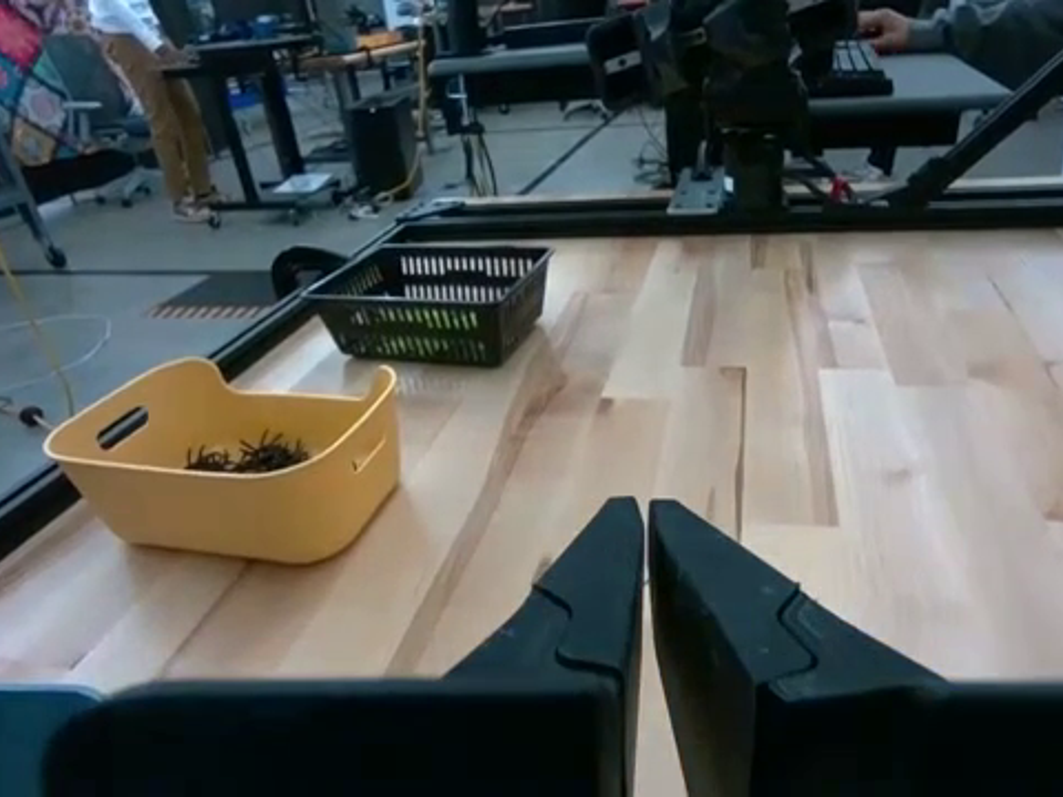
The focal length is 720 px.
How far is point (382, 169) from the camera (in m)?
4.236
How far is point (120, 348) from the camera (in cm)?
276.8
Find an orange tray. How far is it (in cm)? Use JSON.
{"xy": [233, 457], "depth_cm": 40.6}
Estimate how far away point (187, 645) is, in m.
0.295
